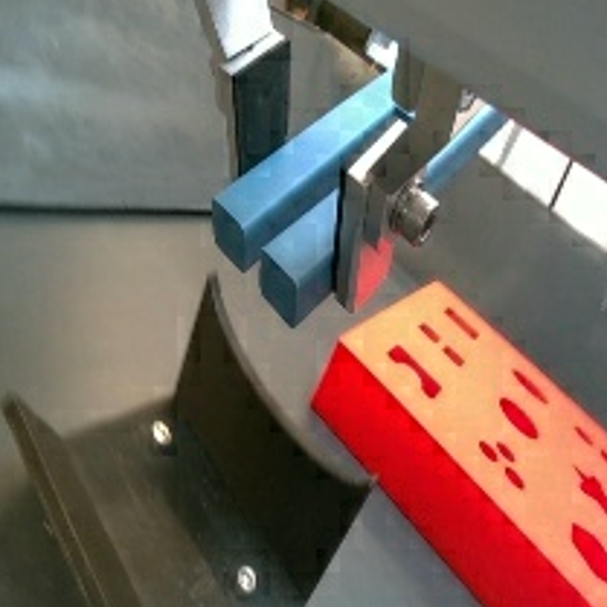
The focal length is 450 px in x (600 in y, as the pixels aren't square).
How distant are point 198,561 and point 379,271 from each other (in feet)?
0.474

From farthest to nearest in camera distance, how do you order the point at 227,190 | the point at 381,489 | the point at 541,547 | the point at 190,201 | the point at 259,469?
the point at 190,201
the point at 381,489
the point at 541,547
the point at 259,469
the point at 227,190

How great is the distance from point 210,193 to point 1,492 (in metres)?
0.315

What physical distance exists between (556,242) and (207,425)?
1.519 feet

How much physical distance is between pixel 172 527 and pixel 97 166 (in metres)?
0.256

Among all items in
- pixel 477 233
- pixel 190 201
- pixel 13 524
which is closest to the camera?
pixel 13 524

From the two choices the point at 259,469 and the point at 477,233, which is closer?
the point at 259,469

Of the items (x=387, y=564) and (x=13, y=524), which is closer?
(x=13, y=524)

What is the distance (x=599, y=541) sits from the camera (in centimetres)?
30.4

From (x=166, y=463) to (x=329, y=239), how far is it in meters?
0.153

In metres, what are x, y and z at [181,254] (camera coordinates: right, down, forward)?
(-0.108, -0.033, 0.399)

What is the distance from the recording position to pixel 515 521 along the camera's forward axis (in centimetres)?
27.4

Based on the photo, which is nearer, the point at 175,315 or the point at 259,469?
the point at 259,469

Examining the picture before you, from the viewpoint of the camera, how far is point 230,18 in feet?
0.412

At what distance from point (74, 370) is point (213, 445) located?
8.9 centimetres

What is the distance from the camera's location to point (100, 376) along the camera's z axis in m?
0.266

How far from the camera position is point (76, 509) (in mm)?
180

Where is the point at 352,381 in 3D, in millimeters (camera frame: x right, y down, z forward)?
(35, 42, 320)

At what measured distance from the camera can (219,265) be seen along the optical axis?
0.414 meters

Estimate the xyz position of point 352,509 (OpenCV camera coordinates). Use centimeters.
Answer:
(2.2, 6.9, 20.2)

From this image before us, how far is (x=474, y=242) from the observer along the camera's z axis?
58.2 centimetres

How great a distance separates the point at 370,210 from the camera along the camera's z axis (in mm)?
113

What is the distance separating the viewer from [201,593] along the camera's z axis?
201 millimetres
